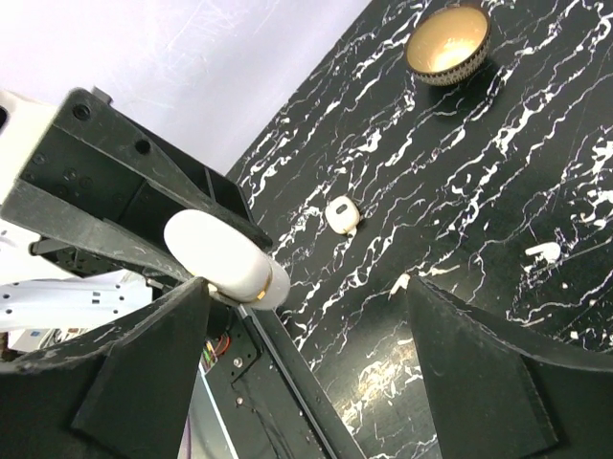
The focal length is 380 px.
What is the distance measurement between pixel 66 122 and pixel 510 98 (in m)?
0.495

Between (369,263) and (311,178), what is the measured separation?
19.1cm

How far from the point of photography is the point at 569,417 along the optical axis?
0.056 meters

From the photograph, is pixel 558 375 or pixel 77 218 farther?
pixel 77 218

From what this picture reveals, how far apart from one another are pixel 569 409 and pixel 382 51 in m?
0.676

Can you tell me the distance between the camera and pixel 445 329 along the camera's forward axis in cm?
10.4

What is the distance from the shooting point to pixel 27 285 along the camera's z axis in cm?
43.8

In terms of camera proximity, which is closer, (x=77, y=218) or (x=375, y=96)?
(x=77, y=218)

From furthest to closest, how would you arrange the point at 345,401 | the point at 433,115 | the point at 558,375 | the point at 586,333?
the point at 433,115
the point at 345,401
the point at 586,333
the point at 558,375

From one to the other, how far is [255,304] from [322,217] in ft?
1.447

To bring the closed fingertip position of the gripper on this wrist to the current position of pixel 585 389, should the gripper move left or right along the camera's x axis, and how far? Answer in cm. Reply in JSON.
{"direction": "right", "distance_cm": 3.9}

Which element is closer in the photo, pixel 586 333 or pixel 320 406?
pixel 586 333

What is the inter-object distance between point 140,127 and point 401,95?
1.551ft

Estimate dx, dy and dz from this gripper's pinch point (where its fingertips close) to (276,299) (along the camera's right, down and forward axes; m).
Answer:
(-0.012, 0.008, 0.007)

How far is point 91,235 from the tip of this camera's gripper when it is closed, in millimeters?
111

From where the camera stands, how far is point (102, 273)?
1.109 feet

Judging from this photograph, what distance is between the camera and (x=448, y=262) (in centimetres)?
45.2

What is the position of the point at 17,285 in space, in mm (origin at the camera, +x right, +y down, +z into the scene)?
(-341, 61, 432)

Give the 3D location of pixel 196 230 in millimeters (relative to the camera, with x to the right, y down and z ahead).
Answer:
(-45, -1, 150)

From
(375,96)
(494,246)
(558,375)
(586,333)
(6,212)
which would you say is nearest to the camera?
(558,375)

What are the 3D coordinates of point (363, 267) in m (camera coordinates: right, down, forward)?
(0.073, 0.046, 0.515)

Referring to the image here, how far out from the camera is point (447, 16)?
513mm

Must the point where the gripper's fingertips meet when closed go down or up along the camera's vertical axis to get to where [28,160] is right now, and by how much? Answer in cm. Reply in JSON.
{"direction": "up", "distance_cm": 5.6}

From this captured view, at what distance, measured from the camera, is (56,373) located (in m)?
0.061

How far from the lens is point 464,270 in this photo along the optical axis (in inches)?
17.28

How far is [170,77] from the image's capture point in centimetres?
64.2

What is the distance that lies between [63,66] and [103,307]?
1.231 feet
